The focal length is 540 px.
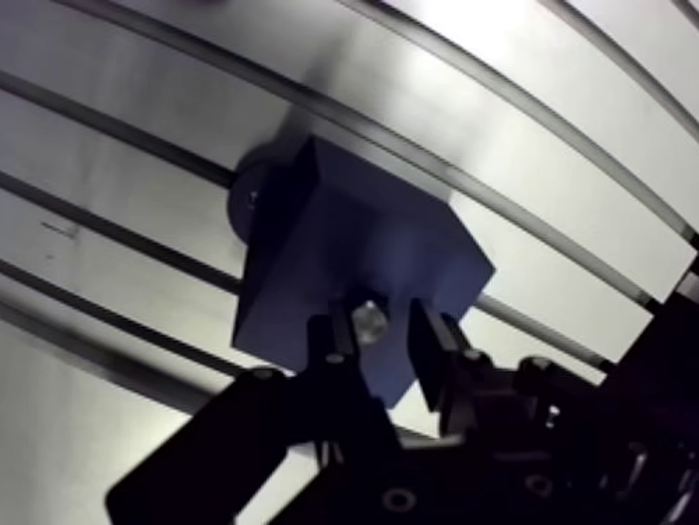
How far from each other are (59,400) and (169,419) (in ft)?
0.227

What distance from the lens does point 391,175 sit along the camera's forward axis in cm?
24.3

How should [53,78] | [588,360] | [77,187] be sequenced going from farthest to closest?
[588,360]
[77,187]
[53,78]

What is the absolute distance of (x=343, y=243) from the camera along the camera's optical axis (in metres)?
0.184

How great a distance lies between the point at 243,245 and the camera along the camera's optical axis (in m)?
0.256

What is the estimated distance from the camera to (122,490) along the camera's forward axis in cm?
8.5

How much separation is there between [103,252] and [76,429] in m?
0.123

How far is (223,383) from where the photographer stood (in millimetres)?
295

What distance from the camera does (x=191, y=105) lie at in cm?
22.4

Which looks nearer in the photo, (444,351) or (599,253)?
(444,351)

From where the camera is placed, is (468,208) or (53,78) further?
(468,208)

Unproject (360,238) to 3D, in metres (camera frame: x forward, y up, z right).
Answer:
(0.184, 0.008, 0.004)

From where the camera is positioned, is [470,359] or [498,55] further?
[498,55]

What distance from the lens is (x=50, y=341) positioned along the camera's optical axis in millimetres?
265

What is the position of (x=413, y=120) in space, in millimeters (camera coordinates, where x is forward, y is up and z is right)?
(237, 64, 30)

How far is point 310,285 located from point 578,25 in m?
0.182

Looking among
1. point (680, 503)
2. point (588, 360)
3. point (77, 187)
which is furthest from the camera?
point (588, 360)

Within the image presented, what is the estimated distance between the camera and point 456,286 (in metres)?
0.197

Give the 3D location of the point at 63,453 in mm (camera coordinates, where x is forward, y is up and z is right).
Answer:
(296, -125, -183)

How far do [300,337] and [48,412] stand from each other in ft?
0.632

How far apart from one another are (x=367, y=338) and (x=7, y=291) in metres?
0.207

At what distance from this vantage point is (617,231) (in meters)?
0.275
